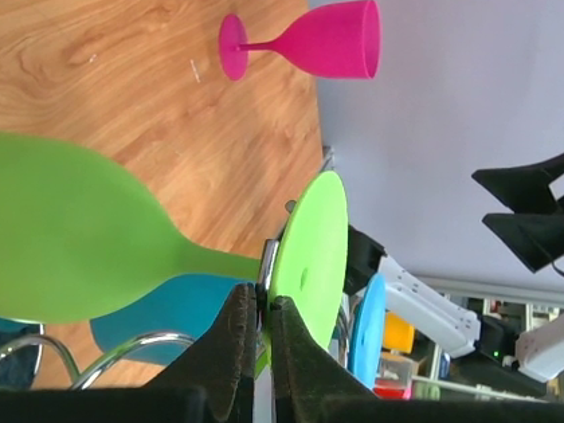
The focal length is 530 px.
Q: whether the surface at x=253, y=296 is farther from the viewer than the surface at x=478, y=223
A: No.
Q: Please report the distance between the lens and the surface at x=412, y=207. Round it.
A: Approximately 107 cm.
Q: How far back from the lens is the surface at x=44, y=378? Round it.
A: Approximately 38 cm.
